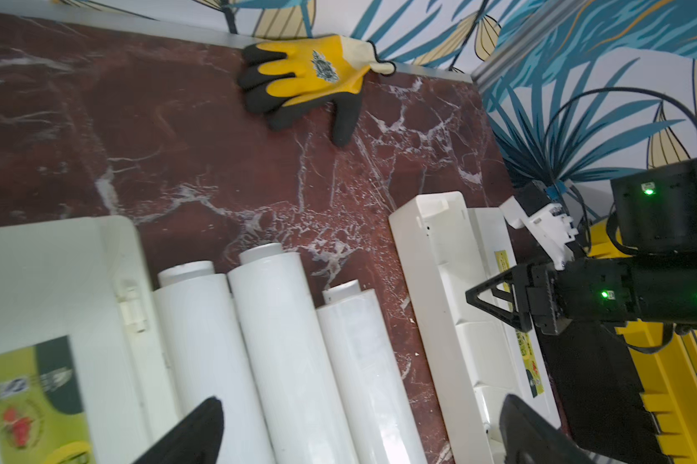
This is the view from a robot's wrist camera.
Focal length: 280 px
Moving straight along its axis, the tool tip reaches the level of the milky plastic wrap roll @ (x=307, y=422) after 3.3 in.
In the wrist camera image, the vertical offset of the milky plastic wrap roll @ (x=307, y=422) from the gripper's pointing line is 5.4 in down.
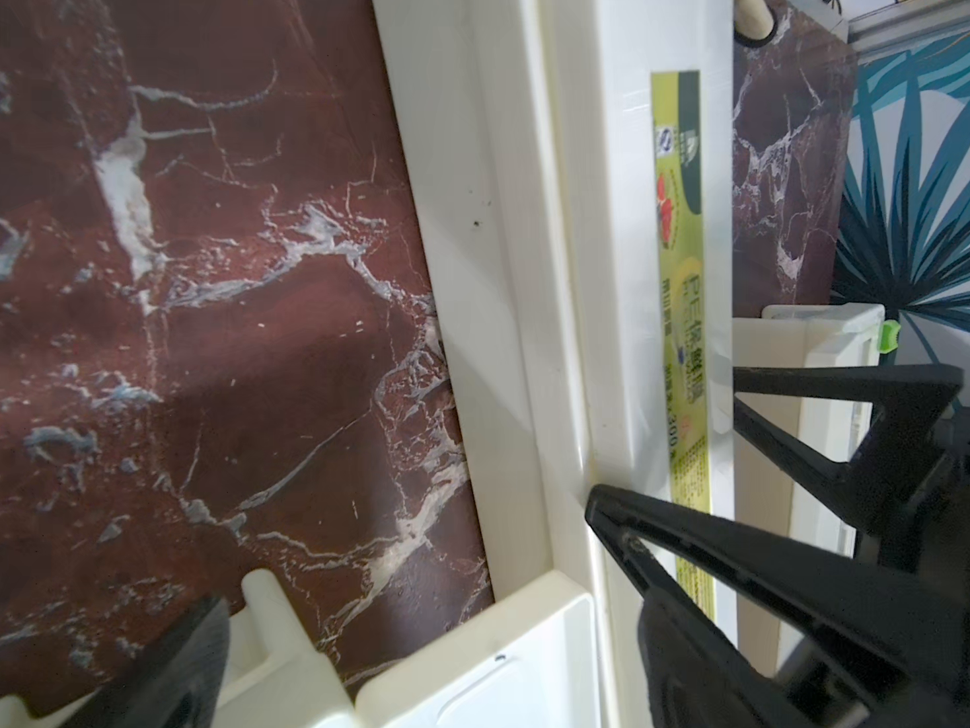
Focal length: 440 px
Moving straight along its axis, the tool tip reaches the level of the label after 3.3 in.
In the wrist camera image, the vertical offset of the label from the gripper's pointing line is 3.8 in up.
